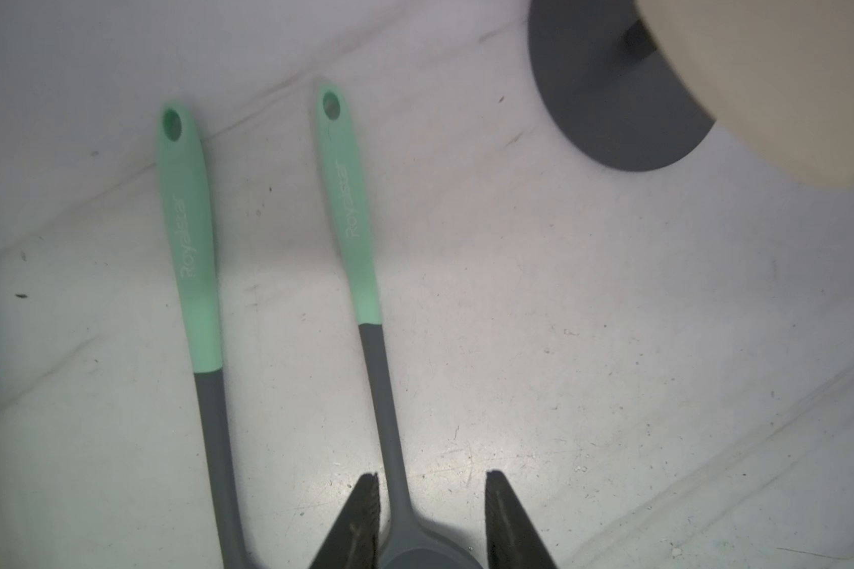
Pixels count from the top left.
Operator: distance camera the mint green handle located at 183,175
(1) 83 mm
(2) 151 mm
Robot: (2) 151 mm
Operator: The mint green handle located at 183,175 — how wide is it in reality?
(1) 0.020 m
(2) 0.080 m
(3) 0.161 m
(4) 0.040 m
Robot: (1) 0.020 m
